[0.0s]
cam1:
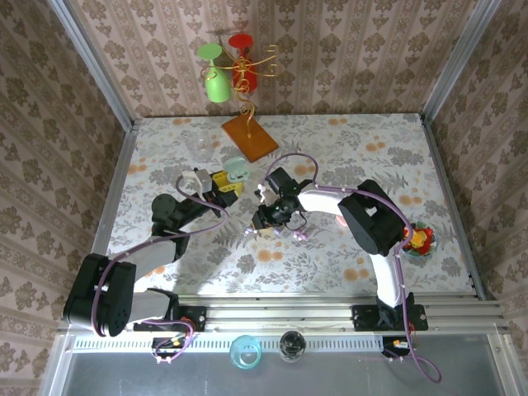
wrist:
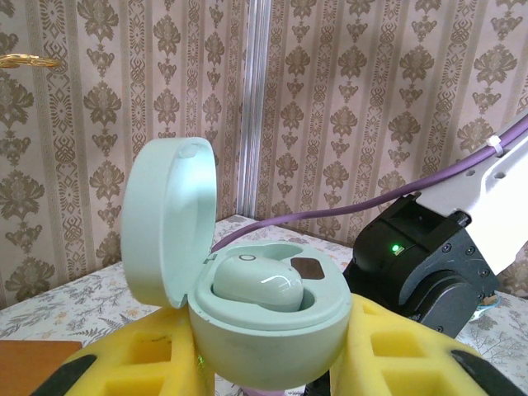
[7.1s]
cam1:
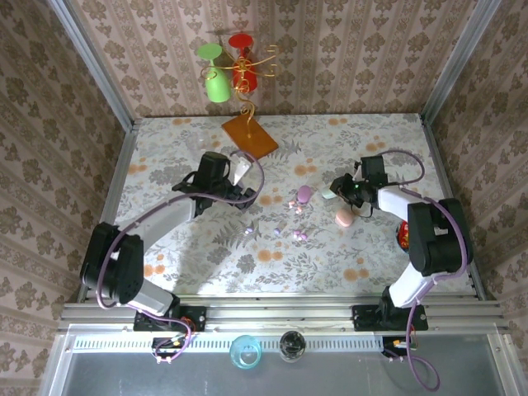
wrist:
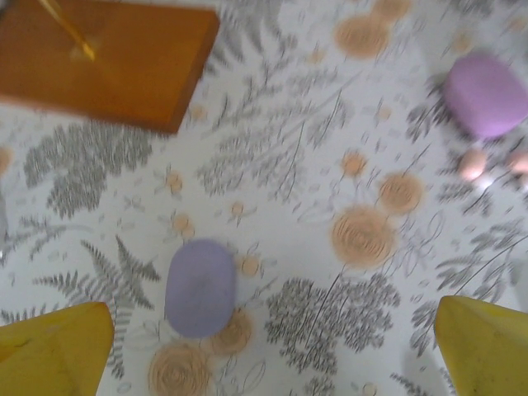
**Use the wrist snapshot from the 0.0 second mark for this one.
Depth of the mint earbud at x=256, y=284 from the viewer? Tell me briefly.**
That's 2.7 inches.

